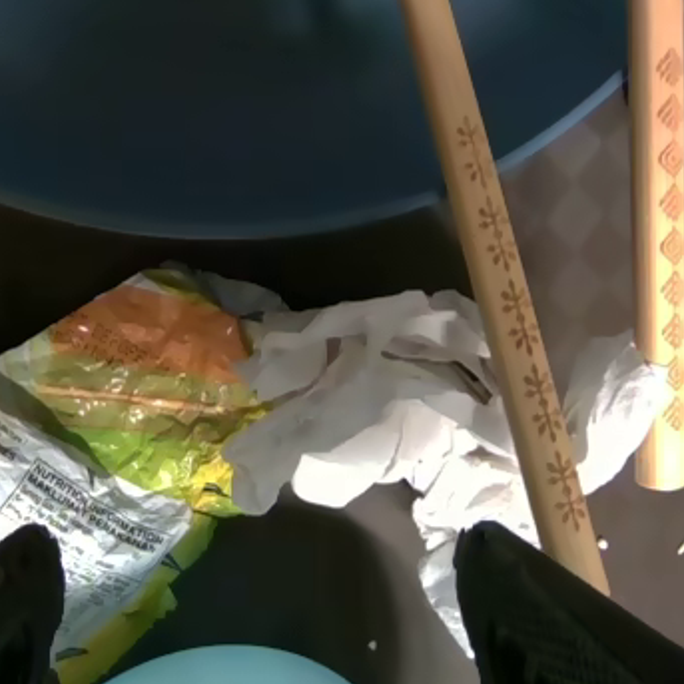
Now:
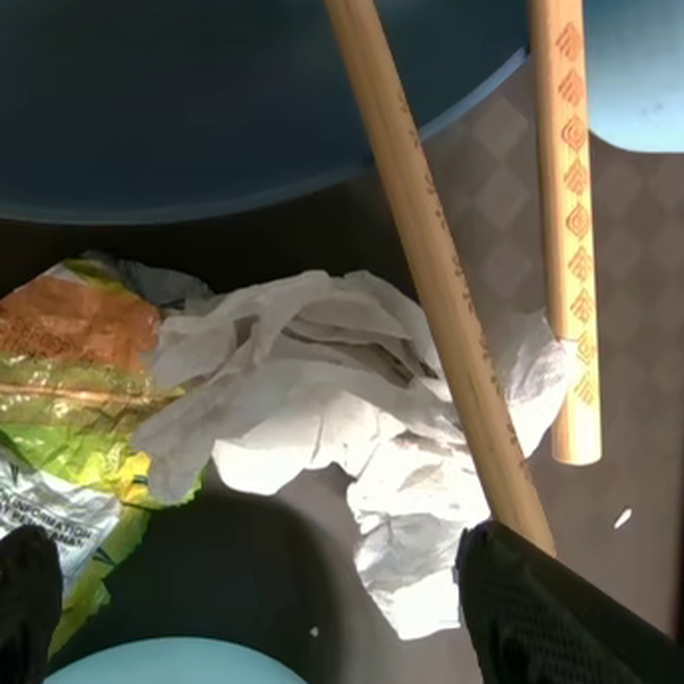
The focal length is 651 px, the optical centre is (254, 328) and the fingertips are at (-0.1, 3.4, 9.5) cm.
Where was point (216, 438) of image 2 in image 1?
[304, 452]
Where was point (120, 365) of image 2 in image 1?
[195, 375]
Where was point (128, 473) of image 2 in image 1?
[200, 481]
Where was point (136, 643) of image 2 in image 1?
[200, 648]
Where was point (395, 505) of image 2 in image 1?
[463, 522]
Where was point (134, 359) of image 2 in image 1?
[211, 370]
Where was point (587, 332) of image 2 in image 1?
[677, 357]
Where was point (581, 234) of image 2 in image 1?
[675, 259]
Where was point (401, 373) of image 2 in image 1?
[476, 391]
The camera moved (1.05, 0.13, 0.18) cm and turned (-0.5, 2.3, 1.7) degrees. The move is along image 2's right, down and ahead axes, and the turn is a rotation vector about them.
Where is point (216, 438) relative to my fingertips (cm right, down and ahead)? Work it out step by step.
Same point in image 1: (304, 452)
Lens distortion: small
With the camera's turn undone = (304, 452) rotated by (0.5, -2.3, -1.7) degrees = (281, 445)
Shift in x = 281 - 216 = 65 px
Pixels from centre = 281 - 254 = 27 px
Depth = (focal length × move right - pixels from centre × move ahead) / shift = (651 × 1.05 - 27 × 0.18) / 65 = (683.55 - 4.86) / 65 = 678.69 / 65 = 10.4 cm
Right of the camera = (x - centre x) × depth / focal length = (216 - 254) × 10.4 / 651 = -0.6 cm
Down from the camera = (y - centre y) × depth / focal length = (438 - 328) × 10.4 / 651 = 1.8 cm
Offset = (right, down, depth) - fingertips = (-0.6, 1.8, 10.4) - (-0.1, 3.4, 9.5) = (-0.5, -1.6, 0.9) cm
Between the fingers? maybe
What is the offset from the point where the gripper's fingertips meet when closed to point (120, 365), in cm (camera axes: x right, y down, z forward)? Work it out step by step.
Same point in image 1: (195, 375)
Lens distortion: small
With the camera's turn undone = (195, 375) rotated by (0.5, -2.3, -1.7) degrees = (170, 372)
Shift in x = 170 - 120 = 50 px
Pixels from centre = 170 - 254 = -84 px
Depth = (focal length × move right - pixels from centre × move ahead) / shift = (651 × 1.05 - (-84) × 0.18) / 50 = (683.55 - (-15.12)) / 50 = 698.67 / 50 = 14.0 cm
Right of the camera = (x - centre x) × depth / focal length = (120 - 254) × 14.0 / 651 = -2.9 cm
Down from the camera = (y - centre y) × depth / focal length = (365 - 328) × 14.0 / 651 = 0.8 cm
Offset = (right, down, depth) - fingertips = (-2.9, 0.8, 14.0) - (-0.1, 3.4, 9.5) = (-2.8, -2.6, 4.5) cm
Between the fingers? no
